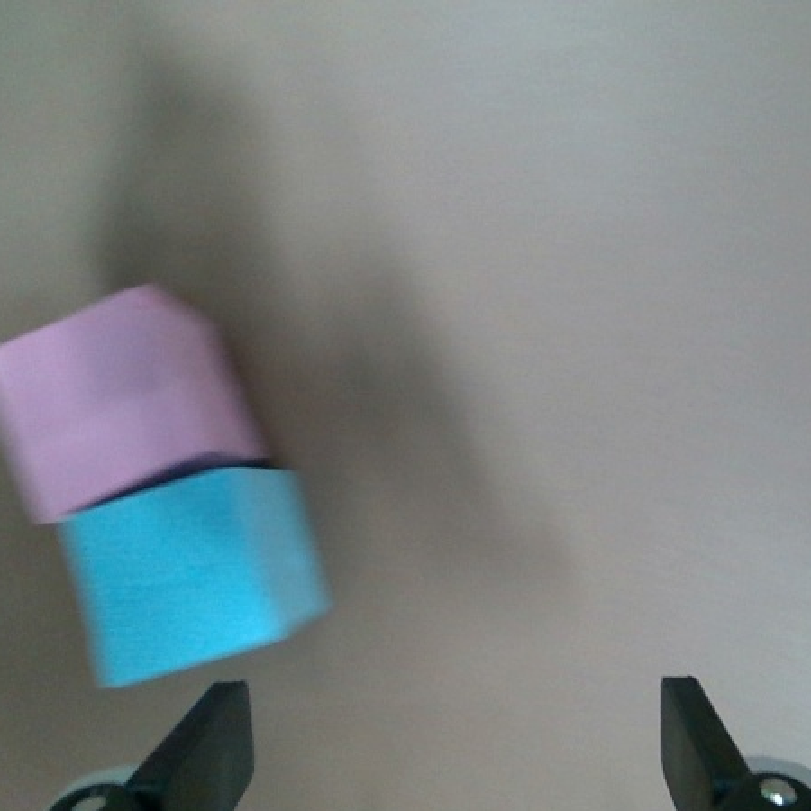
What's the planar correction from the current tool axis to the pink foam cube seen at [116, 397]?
4.7 inches to the left and 2.5 inches up.
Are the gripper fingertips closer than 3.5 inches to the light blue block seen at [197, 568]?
No.
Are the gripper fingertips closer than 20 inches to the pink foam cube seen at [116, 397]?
Yes.
